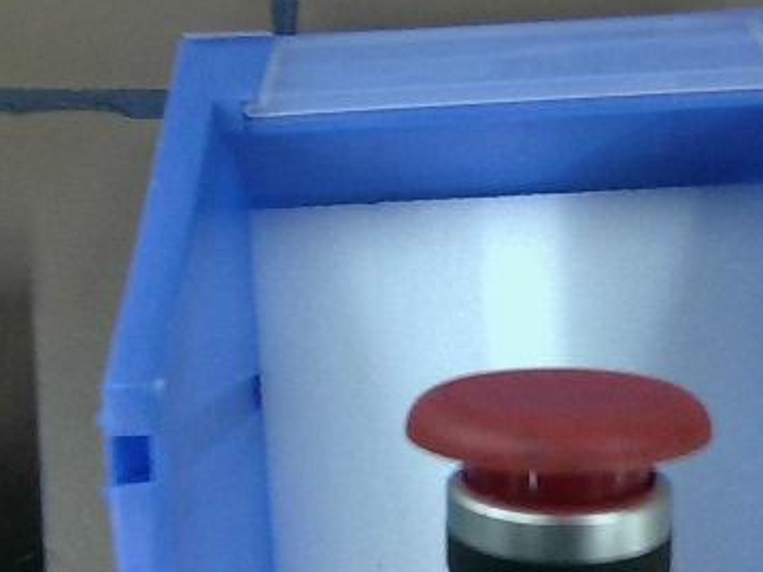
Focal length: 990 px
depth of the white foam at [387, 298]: 31.8 cm.
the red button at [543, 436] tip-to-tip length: 4.4 cm.
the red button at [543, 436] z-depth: 13.6 cm.
